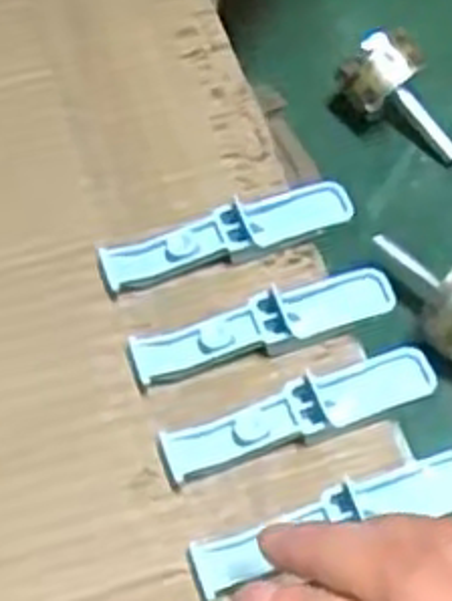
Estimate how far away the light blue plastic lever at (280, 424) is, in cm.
41.1
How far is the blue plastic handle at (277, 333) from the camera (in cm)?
43.1
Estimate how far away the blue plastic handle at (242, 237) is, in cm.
45.3
